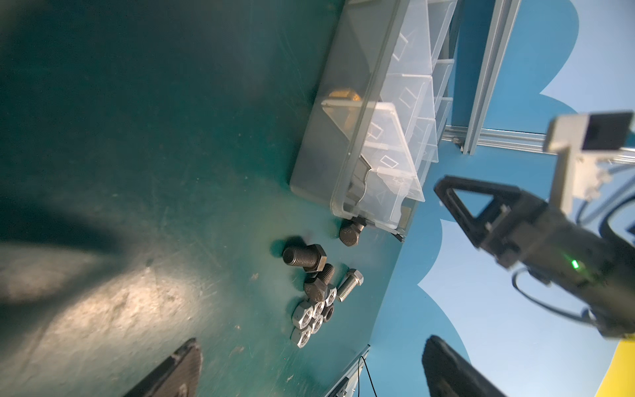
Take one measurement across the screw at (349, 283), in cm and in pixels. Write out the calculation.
Actual size ≈ 5.0 cm
Edge pixels: (338, 298), (359, 271)
Size in pixels = sqrt((359 - 338)^2 + (298 - 271)^2) = 34 px
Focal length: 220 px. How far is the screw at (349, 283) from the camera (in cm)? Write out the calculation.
Distance from the camera = focal length * actual size / size in pixels = 220 * 5.0 / 34 = 32.4 cm
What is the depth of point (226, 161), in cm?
12.1
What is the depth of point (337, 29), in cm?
15.5
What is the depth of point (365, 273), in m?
0.433
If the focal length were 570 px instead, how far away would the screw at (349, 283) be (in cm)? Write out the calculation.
Distance from the camera = focal length * actual size / size in pixels = 570 * 5.0 / 34 = 83.8 cm
